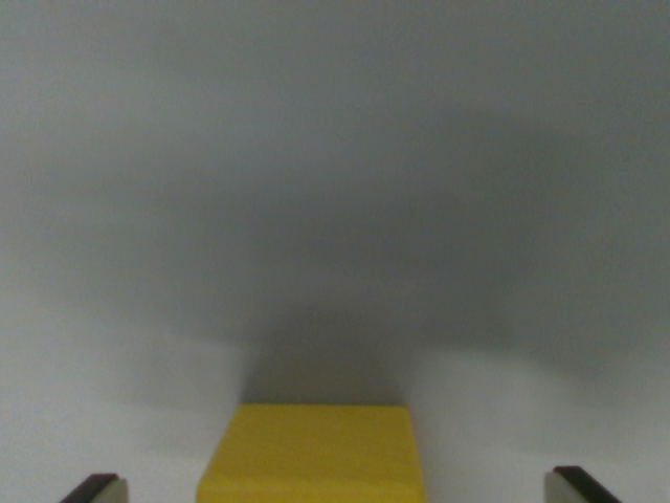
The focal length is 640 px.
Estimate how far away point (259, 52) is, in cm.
15.1
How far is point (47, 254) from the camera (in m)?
0.158
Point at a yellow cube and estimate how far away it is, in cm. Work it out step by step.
Position in the image: (280, 453)
Edges: (215, 453), (417, 453)
Size in pixels = 417 - 215 = 202 px
Real size ≈ 4.2 cm
Distance = focal length * real size / size in pixels = 640 * 4.2 / 202 = 13.3 cm
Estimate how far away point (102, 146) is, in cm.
15.4
